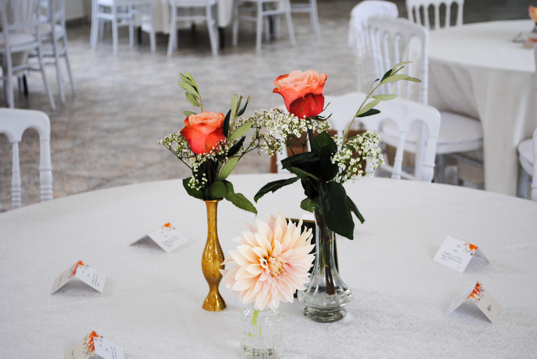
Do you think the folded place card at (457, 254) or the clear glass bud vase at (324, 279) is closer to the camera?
The clear glass bud vase.
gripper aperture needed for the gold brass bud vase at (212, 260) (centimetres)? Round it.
3 centimetres.
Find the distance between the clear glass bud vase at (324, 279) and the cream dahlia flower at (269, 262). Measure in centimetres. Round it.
14 centimetres.
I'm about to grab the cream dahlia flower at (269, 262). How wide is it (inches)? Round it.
5 inches.
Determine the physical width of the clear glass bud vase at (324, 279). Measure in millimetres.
62 millimetres.
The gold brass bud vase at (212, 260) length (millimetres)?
153 millimetres.
